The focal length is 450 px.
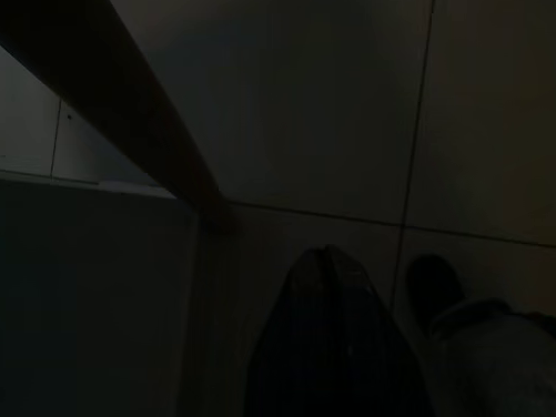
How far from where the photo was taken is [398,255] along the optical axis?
65.3cm

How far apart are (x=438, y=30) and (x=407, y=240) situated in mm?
309

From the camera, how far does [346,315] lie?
0.075 m

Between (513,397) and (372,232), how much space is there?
480 millimetres

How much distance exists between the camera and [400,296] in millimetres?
654

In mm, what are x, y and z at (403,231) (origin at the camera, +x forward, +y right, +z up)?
(648, 183, -33)

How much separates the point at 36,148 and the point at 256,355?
2.616 feet

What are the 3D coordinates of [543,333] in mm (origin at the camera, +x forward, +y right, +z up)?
(228, 139, -65)

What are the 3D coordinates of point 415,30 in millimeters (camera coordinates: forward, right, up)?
(643, 201, 260)

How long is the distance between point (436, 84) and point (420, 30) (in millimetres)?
83

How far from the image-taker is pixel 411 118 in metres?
0.644

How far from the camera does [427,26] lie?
641 millimetres

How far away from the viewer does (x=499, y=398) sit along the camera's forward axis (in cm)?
18.5

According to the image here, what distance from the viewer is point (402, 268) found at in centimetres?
65.4

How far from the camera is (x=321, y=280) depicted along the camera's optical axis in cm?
8.5

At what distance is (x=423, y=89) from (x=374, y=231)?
219mm

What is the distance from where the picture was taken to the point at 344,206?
66.1 centimetres
